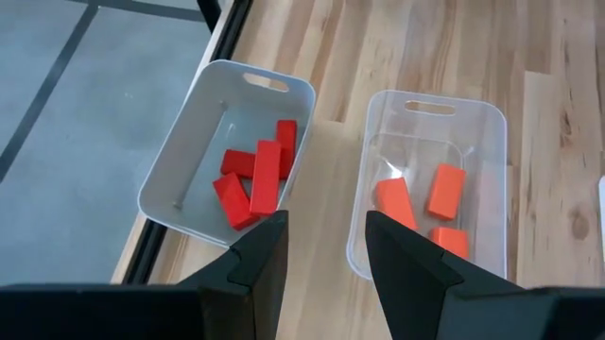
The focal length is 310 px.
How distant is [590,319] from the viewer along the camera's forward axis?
0.04 meters

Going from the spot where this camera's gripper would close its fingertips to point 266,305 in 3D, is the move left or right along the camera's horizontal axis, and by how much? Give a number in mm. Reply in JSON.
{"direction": "left", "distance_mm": 19}

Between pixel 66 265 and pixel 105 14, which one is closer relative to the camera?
pixel 66 265

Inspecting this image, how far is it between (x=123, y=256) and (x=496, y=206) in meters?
0.43

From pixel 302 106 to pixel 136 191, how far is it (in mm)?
1114

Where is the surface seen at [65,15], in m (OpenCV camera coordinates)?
(-1.238, -0.816, 1.568)

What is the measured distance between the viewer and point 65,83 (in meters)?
1.44

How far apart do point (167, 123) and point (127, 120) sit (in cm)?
19.4

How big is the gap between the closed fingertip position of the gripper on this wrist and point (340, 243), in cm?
25.7

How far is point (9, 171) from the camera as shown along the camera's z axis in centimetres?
131.4

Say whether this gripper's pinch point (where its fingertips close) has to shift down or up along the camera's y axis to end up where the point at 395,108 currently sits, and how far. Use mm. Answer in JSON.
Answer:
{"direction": "up", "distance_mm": 95}

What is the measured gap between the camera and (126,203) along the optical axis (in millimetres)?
1231

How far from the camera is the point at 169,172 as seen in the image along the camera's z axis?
345mm

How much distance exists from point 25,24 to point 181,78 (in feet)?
3.12

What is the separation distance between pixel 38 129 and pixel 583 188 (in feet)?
6.07

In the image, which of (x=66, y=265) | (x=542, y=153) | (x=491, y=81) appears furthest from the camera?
(x=66, y=265)

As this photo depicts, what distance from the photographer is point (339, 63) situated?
0.43 meters

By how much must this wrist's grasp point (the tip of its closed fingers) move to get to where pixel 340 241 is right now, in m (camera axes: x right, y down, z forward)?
(0.032, 0.061, 0.248)

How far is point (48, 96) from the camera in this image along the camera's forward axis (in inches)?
55.94

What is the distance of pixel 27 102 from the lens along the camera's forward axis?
1.42 m

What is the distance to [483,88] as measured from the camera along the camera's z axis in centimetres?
40.6

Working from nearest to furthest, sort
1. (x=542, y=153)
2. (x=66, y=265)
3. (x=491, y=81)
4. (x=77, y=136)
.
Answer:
(x=542, y=153) < (x=491, y=81) < (x=66, y=265) < (x=77, y=136)

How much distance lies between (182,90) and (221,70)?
113.6 centimetres

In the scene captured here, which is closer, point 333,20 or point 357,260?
point 357,260

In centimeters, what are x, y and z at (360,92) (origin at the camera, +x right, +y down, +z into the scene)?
(7.6, -11.0, 41.6)

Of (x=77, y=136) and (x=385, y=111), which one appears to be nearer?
(x=385, y=111)

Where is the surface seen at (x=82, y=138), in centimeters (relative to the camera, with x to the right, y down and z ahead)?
(-98.1, -15.3, 133.8)
